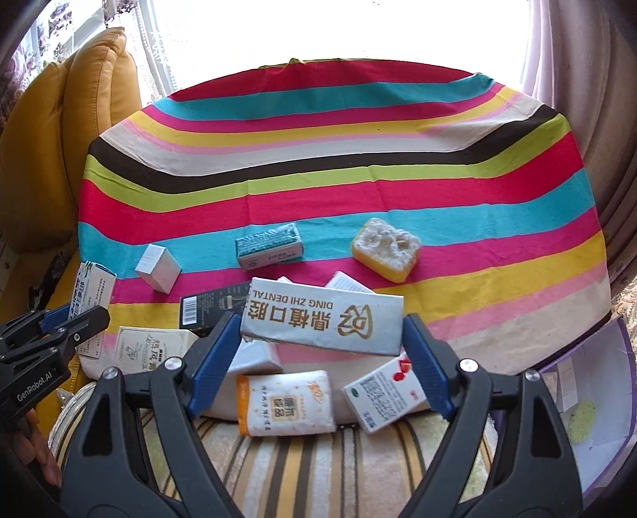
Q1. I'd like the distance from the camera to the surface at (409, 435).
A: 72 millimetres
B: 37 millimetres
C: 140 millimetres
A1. C

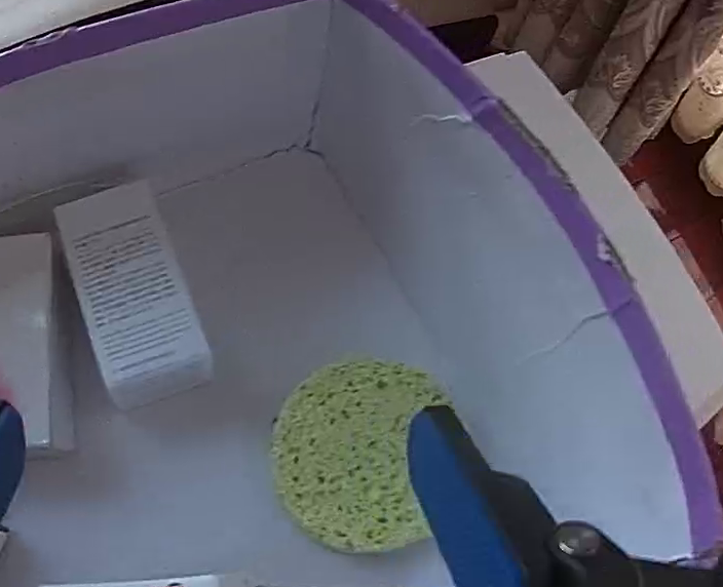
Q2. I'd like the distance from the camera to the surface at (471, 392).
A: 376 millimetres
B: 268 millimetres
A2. B

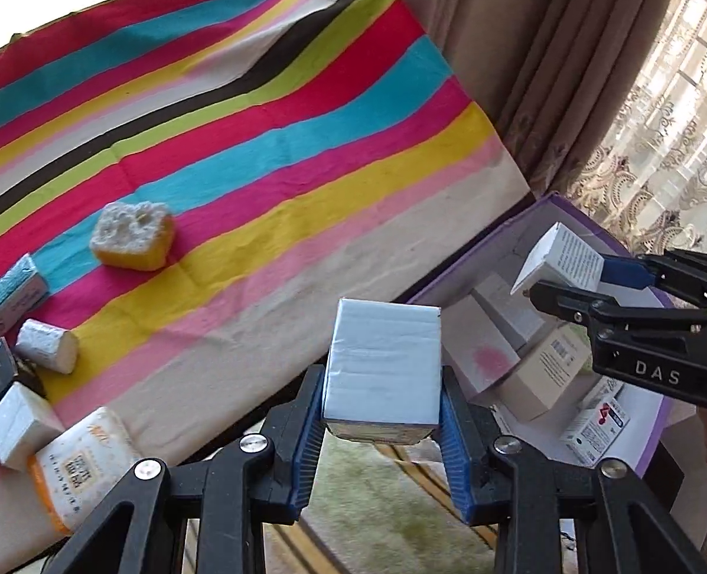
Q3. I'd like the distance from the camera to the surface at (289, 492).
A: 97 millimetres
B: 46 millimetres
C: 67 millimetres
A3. C

